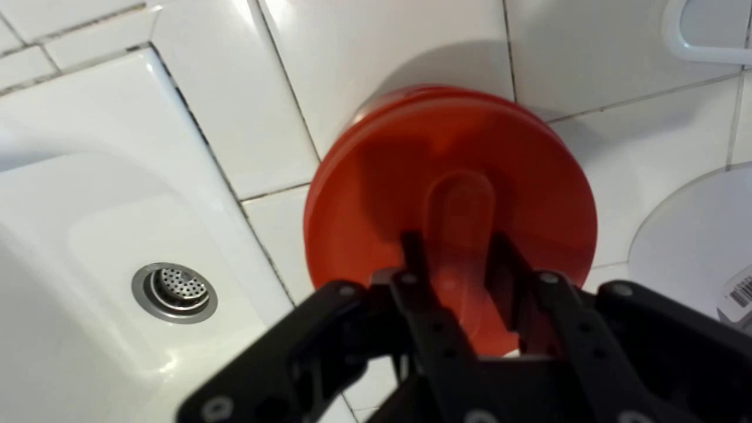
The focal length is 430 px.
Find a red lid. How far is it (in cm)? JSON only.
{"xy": [450, 166], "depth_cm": 15.7}
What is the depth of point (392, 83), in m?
0.22
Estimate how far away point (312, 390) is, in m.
0.10
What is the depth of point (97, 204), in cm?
50.0
